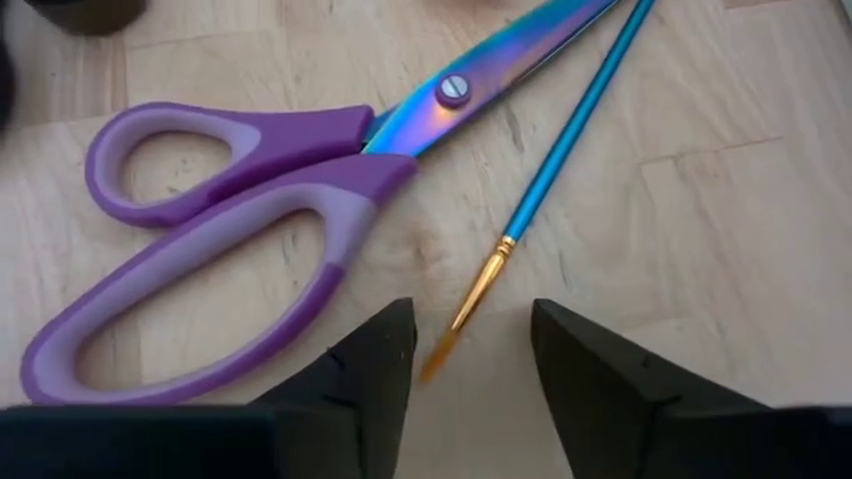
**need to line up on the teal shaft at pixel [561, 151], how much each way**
0.9 in to the right, then 1.5 in up

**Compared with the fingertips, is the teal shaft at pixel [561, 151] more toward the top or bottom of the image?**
top

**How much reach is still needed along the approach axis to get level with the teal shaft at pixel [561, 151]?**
0.5 in

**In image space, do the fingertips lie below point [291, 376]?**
no

